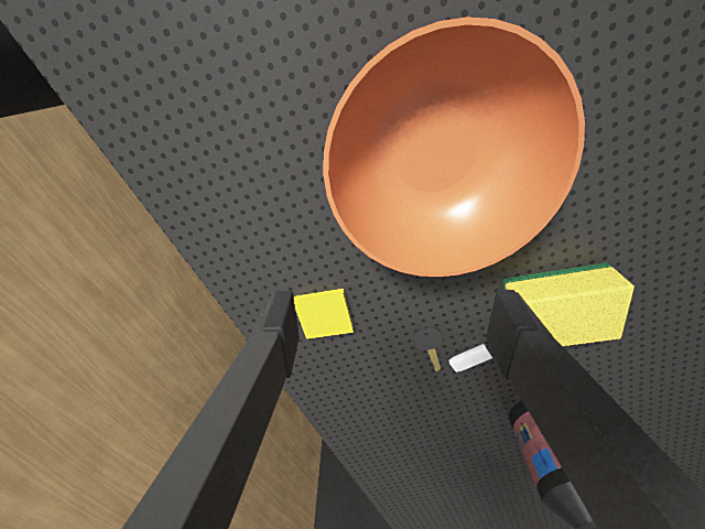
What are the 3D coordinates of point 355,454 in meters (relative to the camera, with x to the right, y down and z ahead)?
(0.004, 0.246, 0.457)

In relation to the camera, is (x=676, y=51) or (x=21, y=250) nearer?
(x=676, y=51)

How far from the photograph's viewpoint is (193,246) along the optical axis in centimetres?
29.7

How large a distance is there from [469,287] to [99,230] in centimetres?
65.4

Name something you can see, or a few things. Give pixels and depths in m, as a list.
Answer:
- key [429,343]: 0.348 m
- plug [472,357]: 0.350 m
- bowl [454,147]: 0.247 m
- tile [324,313]: 0.323 m
- sponge [577,302]: 0.277 m

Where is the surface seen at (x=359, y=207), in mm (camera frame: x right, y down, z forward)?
(5, -40, 246)

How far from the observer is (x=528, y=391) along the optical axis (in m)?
0.10

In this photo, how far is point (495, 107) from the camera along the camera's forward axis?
228 millimetres

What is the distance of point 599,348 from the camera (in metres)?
0.35

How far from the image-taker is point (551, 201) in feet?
0.73

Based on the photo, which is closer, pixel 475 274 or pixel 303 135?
pixel 303 135

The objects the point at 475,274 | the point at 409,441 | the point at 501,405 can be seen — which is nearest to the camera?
the point at 475,274

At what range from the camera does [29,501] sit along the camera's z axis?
42.5 centimetres

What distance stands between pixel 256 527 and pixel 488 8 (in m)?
0.96

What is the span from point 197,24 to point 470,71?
0.551ft

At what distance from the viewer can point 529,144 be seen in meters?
0.23

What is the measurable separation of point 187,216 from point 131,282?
1.594 ft

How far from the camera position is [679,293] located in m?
0.32
